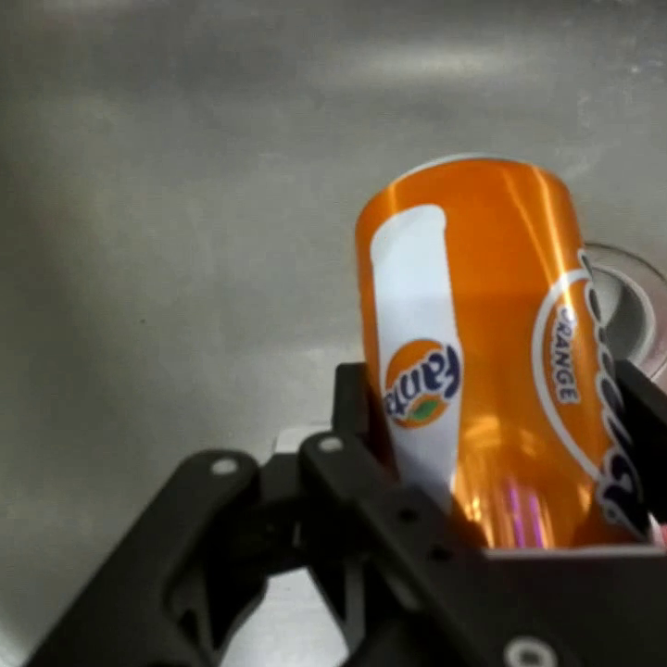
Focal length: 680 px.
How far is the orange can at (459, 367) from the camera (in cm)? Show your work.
Actual span ~ 5.1 cm
Edge pixels: (371, 386), (604, 337)
Apparent span = sqrt((604 - 371)**2 + (386 - 337)**2) = 238 px
Distance = focal length * actual span / apparent span = 680 * 5.1 / 238 = 14.6 cm
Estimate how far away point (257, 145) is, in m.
0.213
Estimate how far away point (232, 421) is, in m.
0.308
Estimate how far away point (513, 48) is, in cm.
19.3
